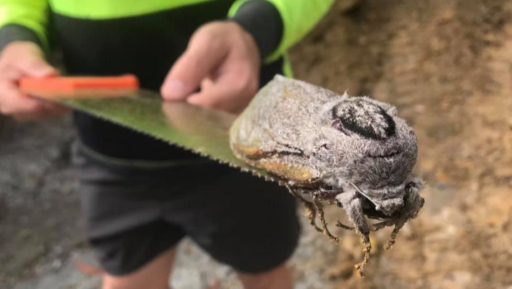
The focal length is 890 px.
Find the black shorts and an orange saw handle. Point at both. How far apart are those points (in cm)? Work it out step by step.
Black shorts: at (182, 211), depth: about 136.7 cm
Orange saw handle: at (79, 86), depth: about 110.3 cm
Offset in the image plane: about 20.3 cm
Depth offset = 136.7 - 110.3 = 26.4 cm
Total distance = sqrt(offset in the image plane^2 + depth offset^2) = sqrt(20.3^2 + 26.4^2) = 33.3 cm
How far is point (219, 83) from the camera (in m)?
1.13
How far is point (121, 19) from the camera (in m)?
1.23
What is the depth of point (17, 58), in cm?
118.2
